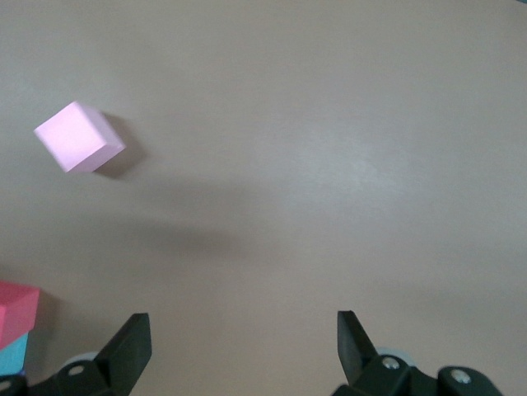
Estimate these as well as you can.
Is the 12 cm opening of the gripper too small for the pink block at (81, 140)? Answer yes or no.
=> No
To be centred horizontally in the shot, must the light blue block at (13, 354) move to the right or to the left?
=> right
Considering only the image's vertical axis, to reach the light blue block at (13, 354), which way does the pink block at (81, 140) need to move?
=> down
